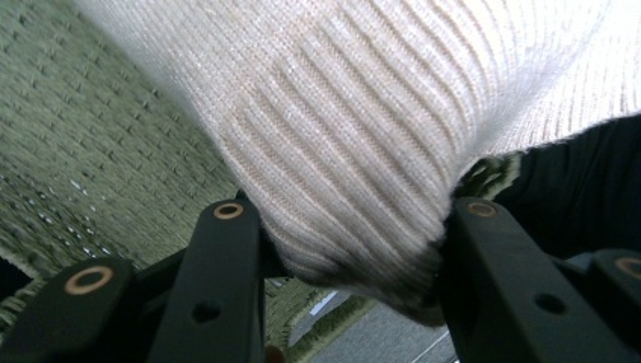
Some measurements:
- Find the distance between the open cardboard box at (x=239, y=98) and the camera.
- No open cardboard box in this image.
